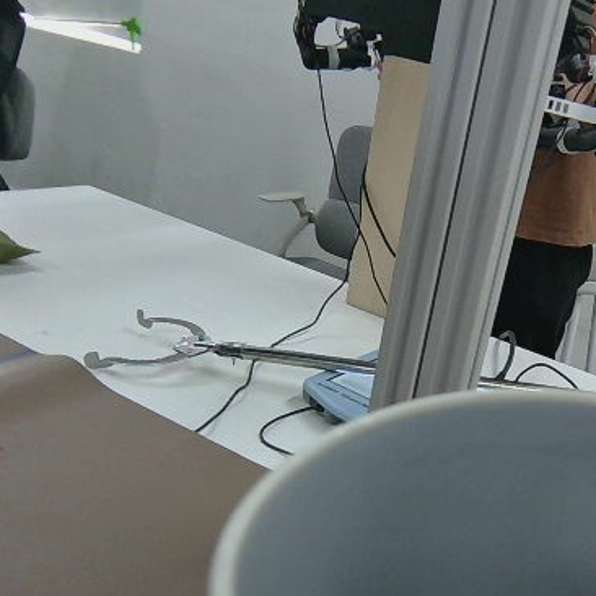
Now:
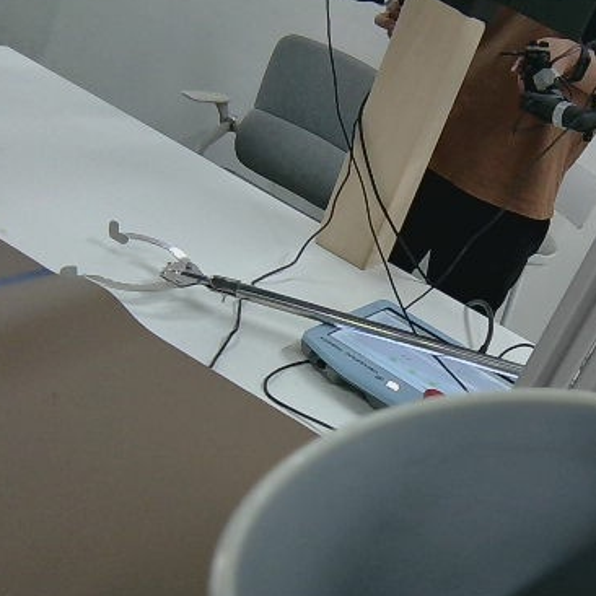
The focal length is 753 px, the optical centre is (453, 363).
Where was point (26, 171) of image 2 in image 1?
[77, 282]
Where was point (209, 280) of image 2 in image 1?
[216, 347]
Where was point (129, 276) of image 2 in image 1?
[149, 354]
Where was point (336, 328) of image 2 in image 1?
[338, 373]
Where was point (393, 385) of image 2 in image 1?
hidden
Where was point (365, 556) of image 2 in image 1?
moved
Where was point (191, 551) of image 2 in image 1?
[82, 565]
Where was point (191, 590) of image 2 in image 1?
out of view
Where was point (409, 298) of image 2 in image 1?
hidden
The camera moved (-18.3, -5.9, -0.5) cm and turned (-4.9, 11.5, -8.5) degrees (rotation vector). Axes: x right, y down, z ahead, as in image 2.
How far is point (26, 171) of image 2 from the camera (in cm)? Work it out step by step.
In image 1: (77, 282)
Lens distortion: small
With the camera's turn undone = (77, 282) rotated by (4.9, -11.5, 8.5) degrees = (-120, 125)
Parallax in x = -120 - 26 = -146 px
Pixels from centre = -120 - 453 = -573 px
Depth = (focal length * move right - pixels from centre * move ahead) / parallax = (753 * (-18.3) - (-573) * (-0.5)) / (-146) = (-13779.9 - 286.5) / (-146) = -14066.4 / (-146) = 96.3 cm
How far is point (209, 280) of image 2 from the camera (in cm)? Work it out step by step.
In image 1: (216, 347)
Lens distortion: small
With the camera's turn undone = (216, 347) rotated by (4.9, -11.5, 8.5) degrees = (45, 228)
Parallax in x = 45 - 209 = -164 px
Pixels from centre = 45 - 453 = -408 px
Depth = (focal length * move right - pixels from centre * move ahead) / parallax = (753 * (-18.3) - (-408) * (-0.5)) / (-164) = (-13779.9 - 204) / (-164) = -13983.9 / (-164) = 85.3 cm
